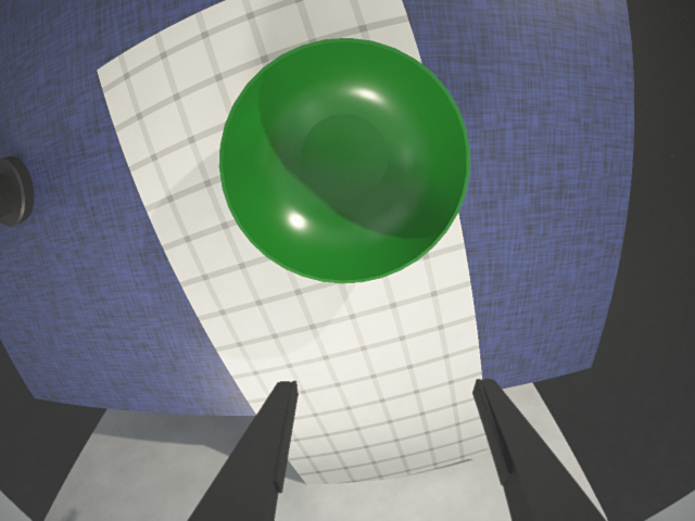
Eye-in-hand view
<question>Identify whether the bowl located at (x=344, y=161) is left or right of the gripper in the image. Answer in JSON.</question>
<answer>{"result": "left"}</answer>
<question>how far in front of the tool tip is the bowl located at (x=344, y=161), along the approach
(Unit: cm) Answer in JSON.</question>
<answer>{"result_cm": 25.6}</answer>
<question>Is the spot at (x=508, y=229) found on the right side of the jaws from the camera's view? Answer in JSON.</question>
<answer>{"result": true}</answer>
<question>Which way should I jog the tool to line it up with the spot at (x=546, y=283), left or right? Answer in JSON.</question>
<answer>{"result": "right"}</answer>
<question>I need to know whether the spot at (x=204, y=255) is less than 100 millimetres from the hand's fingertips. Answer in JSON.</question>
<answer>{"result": false}</answer>
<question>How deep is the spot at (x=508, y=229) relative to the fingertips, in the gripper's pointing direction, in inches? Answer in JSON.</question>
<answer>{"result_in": 10.4}</answer>
